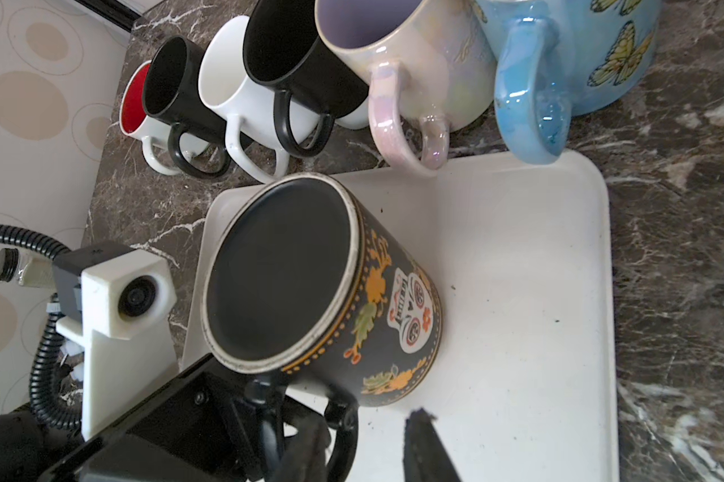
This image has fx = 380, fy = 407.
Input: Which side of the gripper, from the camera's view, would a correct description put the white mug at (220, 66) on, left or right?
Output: left
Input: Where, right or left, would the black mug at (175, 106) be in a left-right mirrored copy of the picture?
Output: right
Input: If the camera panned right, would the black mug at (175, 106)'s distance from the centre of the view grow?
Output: yes
